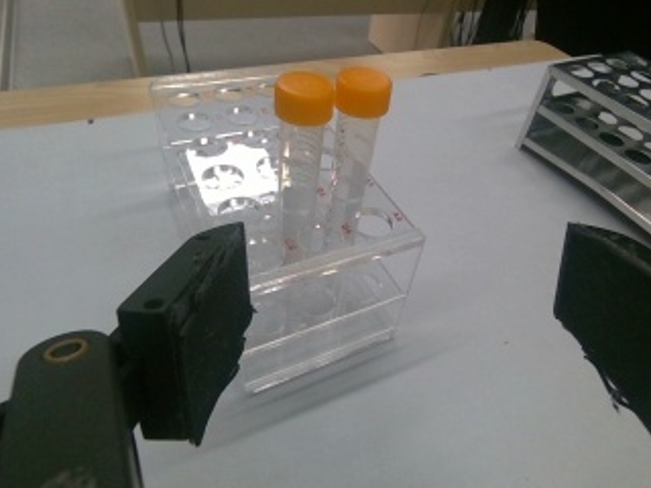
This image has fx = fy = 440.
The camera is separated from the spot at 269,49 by 2073 mm.
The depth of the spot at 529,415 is 201 mm.
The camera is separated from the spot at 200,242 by 87 mm.
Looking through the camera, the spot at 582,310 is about 86 mm away.
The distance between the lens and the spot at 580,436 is 195 mm.
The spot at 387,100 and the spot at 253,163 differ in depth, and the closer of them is the spot at 387,100.
